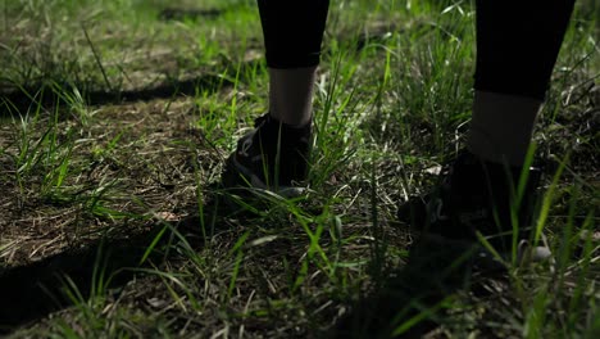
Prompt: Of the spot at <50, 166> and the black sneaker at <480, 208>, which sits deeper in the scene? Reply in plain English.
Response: The spot at <50, 166> is the farther one.

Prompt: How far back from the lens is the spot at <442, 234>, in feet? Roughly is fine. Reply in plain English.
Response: Its depth is about 5 feet.

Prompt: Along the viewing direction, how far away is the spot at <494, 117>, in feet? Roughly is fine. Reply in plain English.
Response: It's 4 feet away.

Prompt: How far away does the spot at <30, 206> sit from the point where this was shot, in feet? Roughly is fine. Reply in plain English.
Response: That's 5 feet.

